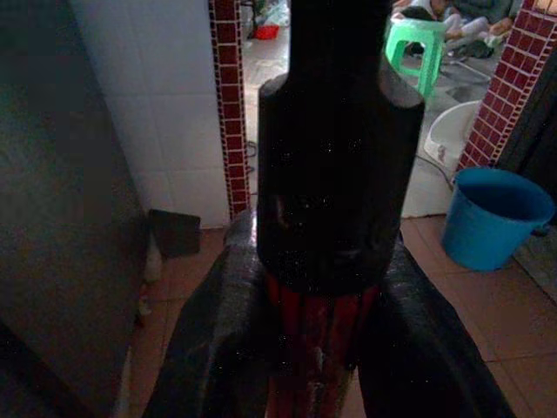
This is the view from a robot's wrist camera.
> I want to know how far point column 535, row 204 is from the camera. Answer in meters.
1.068 meters
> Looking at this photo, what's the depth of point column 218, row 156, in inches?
42.7 inches
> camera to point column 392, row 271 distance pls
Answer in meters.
0.065 meters
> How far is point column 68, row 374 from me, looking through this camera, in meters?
0.593 meters
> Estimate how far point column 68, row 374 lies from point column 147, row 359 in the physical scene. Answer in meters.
0.310 meters
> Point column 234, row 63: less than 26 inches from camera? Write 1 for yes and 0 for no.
0
